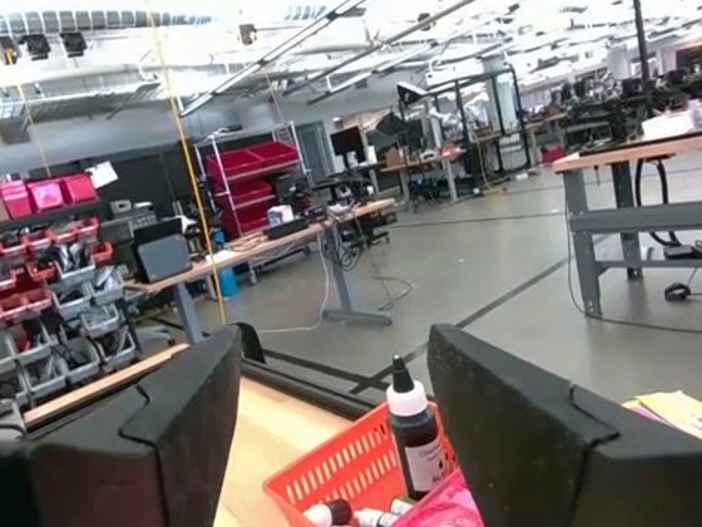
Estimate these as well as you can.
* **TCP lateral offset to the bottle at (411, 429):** right by 8 cm
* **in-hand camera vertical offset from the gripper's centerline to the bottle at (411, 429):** down by 17 cm
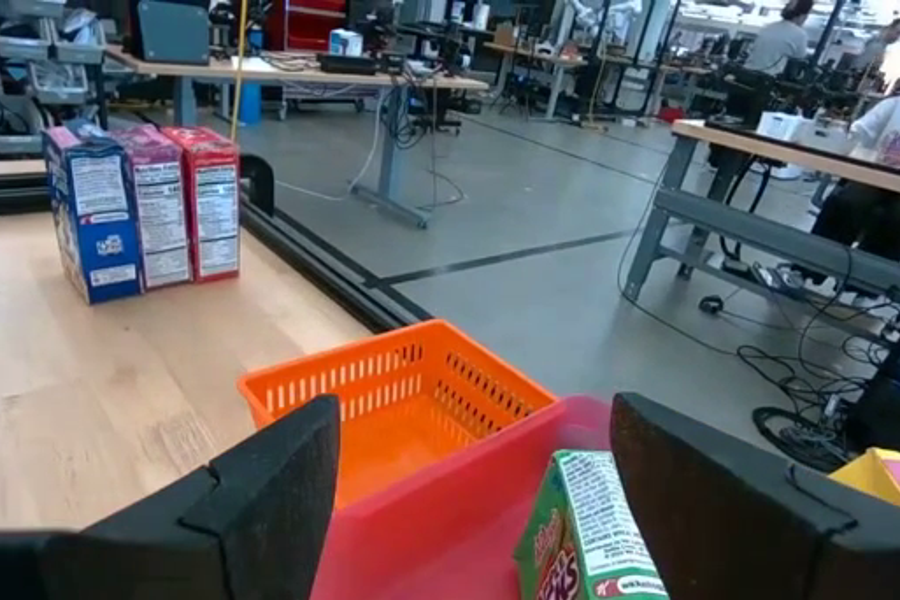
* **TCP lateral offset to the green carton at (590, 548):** right by 5 cm
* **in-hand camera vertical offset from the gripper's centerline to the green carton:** down by 10 cm
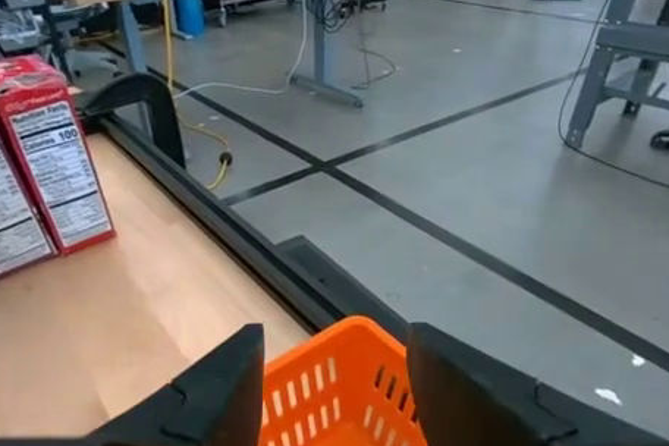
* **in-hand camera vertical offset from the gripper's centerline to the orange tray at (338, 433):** down by 9 cm
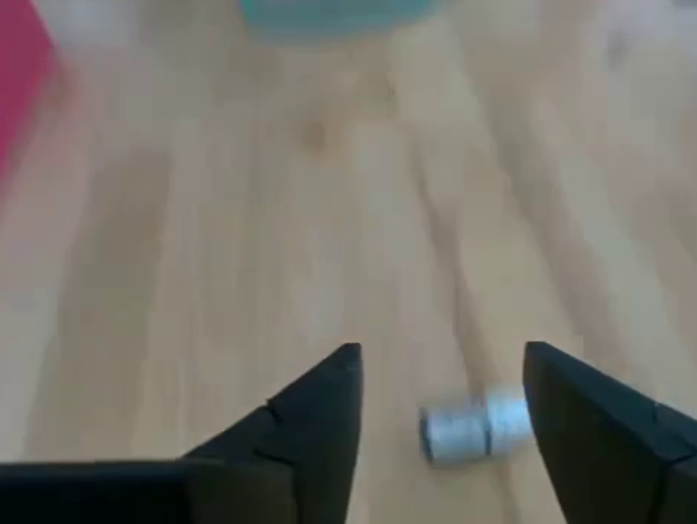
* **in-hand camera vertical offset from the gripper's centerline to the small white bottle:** down by 6 cm
